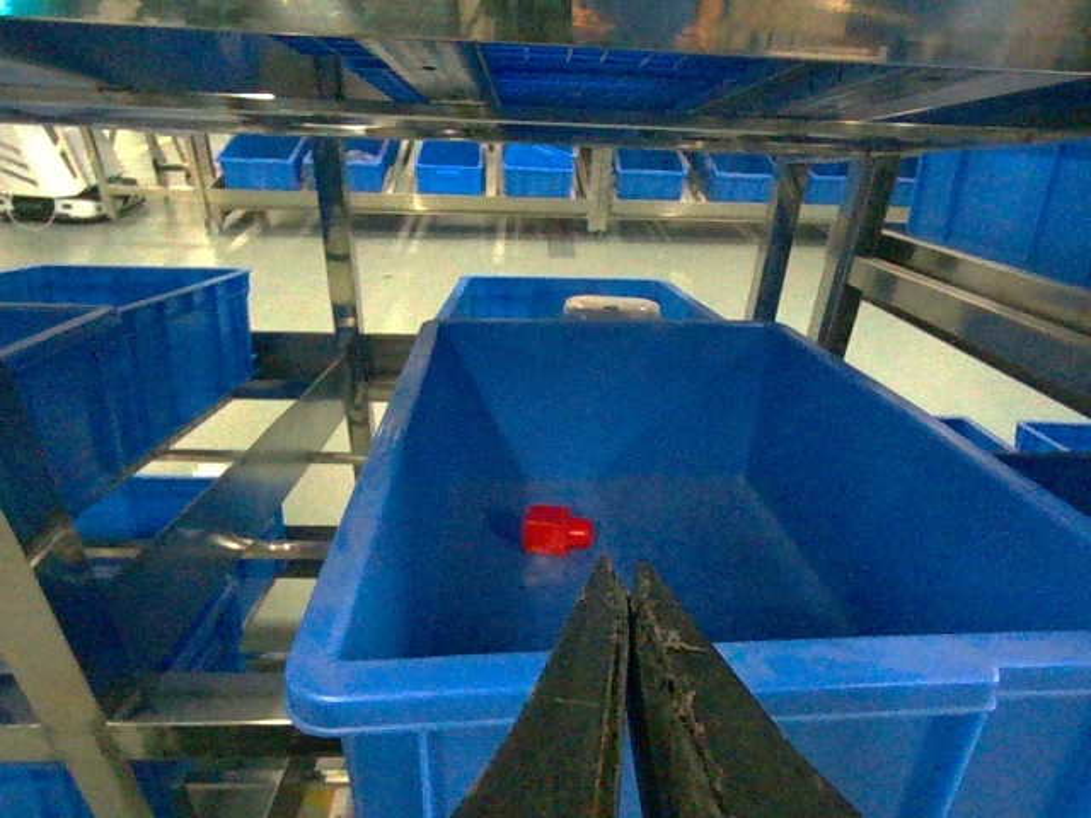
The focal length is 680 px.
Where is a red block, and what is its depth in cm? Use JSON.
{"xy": [558, 529], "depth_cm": 57.9}
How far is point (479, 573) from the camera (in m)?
0.562
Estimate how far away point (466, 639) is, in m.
0.492
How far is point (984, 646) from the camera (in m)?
0.236
